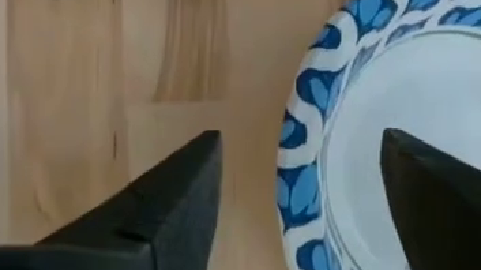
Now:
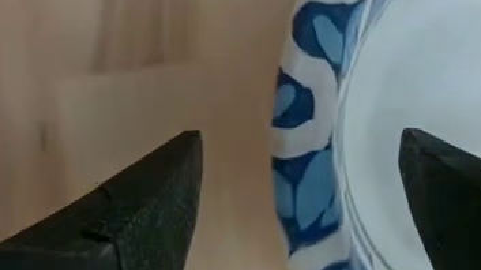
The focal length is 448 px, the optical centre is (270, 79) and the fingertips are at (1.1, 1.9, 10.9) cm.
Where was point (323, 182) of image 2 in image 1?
[309, 186]
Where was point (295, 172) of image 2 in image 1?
[291, 178]
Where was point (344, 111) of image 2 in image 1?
[328, 140]
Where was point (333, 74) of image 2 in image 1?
[320, 115]
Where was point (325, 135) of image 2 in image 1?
[313, 155]
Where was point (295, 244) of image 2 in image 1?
[288, 225]
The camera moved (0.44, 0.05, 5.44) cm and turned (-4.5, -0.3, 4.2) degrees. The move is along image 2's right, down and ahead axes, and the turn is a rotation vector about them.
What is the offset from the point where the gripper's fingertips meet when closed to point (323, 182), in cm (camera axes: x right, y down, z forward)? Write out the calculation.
Match in image 1: (309, 186)
Lens distortion: small
Corrected for the turn = (309, 186) rotated by (4.5, 0.3, -4.2) degrees = (317, 146)
Disparity in y = 146 - 182 = -36 px
Pixels from centre = 146 - 79 = 67 px
Depth = (focal length * move down - pixels from centre * move ahead) / disparity = (448 * 0.05 - 67 * 5.44) / (-36) = (22.4 - 364.48) / (-36) = -342.08 / (-36) = 9.5 cm
Right of the camera = (x - centre x) * depth / focal length = (323 - 270) * 9.5 / 448 = 1.1 cm
Down from the camera = (y - centre y) * depth / focal length = (182 - 79) * 9.5 / 448 = 2.2 cm
Offset = (right, down, depth) - fingertips = (1.1, 2.2, 9.5) - (1.1, 1.9, 10.9) = (0.0, 0.3, -1.4) cm
Between the fingers? yes
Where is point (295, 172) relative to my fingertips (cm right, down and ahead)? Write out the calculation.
Match in image 1: (291, 178)
Lens distortion: small
Corrected for the turn = (291, 178) rotated by (4.5, 0.3, -4.2) degrees = (299, 140)
Disparity in y = 140 - 172 = -32 px
Pixels from centre = 140 - 79 = 61 px
Depth = (focal length * move down - pixels from centre * move ahead) / disparity = (448 * 0.05 - 61 * 5.44) / (-32) = (22.4 - 331.84) / (-32) = -309.44 / (-32) = 9.7 cm
Right of the camera = (x - centre x) * depth / focal length = (295 - 270) * 9.7 / 448 = 0.5 cm
Down from the camera = (y - centre y) * depth / focal length = (172 - 79) * 9.7 / 448 = 2.0 cm
Offset = (right, down, depth) - fingertips = (0.5, 2.0, 9.7) - (1.1, 1.9, 10.9) = (-0.6, 0.1, -1.2) cm
Between the fingers? yes
